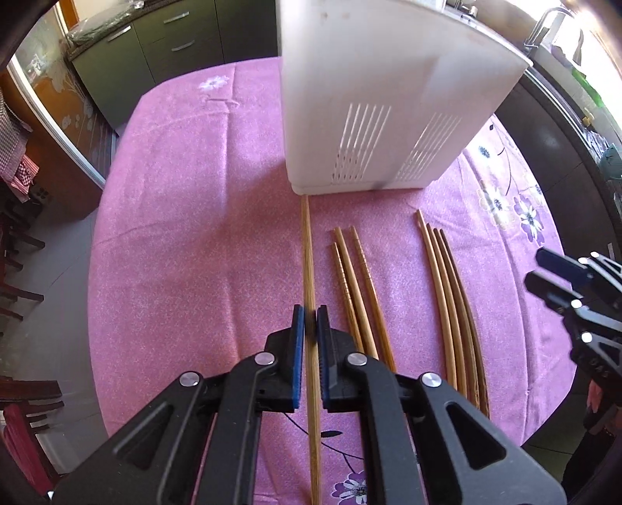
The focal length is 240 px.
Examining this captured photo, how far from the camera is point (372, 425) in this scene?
50 mm

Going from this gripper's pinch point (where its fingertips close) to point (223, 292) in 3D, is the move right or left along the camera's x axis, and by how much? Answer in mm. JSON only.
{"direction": "left", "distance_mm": 61}

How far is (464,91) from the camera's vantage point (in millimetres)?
87

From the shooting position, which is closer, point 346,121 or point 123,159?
point 346,121

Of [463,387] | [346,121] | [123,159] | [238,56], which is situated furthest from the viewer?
[238,56]

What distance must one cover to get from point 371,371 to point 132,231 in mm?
216

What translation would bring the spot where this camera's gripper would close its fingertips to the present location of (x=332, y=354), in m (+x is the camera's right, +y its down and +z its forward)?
(0.009, 0.002, -0.048)

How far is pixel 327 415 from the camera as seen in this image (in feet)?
0.46

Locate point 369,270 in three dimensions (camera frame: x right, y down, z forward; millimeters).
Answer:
(45, 12, 174)

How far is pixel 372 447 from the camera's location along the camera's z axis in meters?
0.04

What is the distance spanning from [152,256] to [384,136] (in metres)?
0.19

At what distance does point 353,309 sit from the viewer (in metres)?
0.16

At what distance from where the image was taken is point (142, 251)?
168 millimetres

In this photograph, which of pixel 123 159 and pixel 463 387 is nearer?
pixel 463 387

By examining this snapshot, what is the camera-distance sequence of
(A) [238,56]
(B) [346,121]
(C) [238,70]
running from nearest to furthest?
(B) [346,121]
(C) [238,70]
(A) [238,56]

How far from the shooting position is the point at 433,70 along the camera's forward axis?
0.249 ft

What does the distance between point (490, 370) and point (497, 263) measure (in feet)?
0.34

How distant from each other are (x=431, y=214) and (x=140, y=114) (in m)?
0.38

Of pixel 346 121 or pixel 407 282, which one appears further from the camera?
pixel 407 282

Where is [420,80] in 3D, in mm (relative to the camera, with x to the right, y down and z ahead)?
(54, -84, 83)

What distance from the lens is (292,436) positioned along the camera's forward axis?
0.13m

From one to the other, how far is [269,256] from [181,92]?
0.28m

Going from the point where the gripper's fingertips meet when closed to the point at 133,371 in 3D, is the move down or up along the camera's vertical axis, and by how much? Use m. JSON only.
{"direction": "down", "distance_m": 0.059}

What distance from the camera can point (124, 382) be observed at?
0.13 m

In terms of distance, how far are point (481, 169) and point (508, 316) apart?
17.3cm

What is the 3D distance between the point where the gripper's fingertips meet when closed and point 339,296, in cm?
4.3

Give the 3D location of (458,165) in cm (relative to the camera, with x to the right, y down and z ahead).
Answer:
(17.0, -10.1, 21.8)
